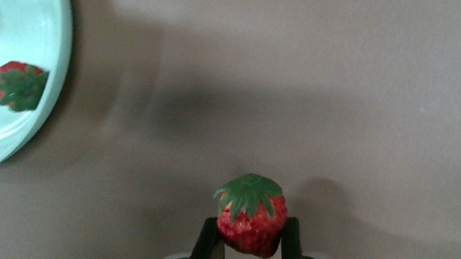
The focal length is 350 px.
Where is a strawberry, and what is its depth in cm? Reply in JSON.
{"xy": [251, 218], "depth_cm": 13.6}
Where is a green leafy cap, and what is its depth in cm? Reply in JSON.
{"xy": [243, 193], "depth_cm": 14.4}
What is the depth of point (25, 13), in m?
0.233
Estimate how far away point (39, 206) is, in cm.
24.5
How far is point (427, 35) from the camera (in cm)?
17.7
